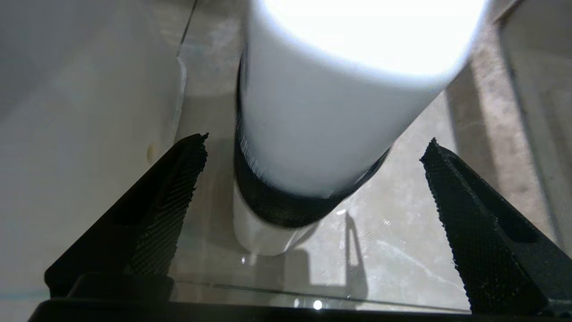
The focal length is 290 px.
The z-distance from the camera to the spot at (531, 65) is 249 mm.
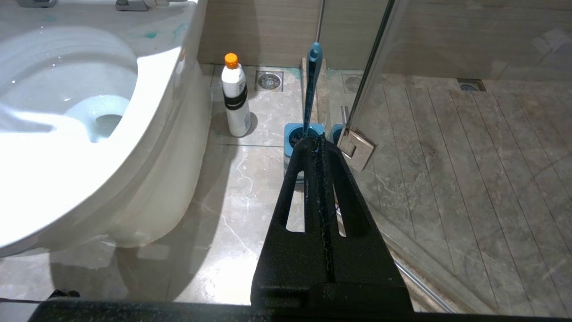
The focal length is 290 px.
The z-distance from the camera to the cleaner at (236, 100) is 702 mm.
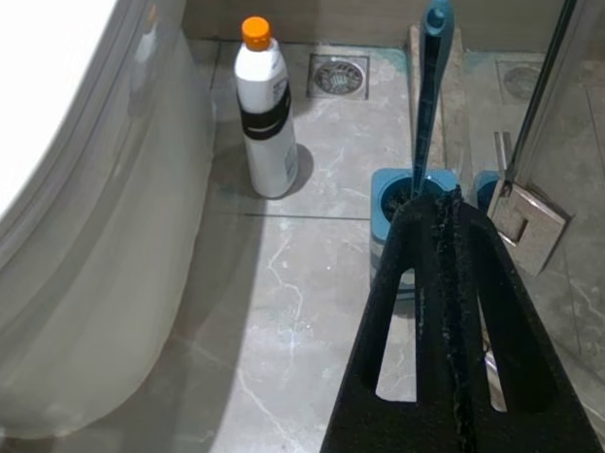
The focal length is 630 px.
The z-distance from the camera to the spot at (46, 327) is 484 mm.
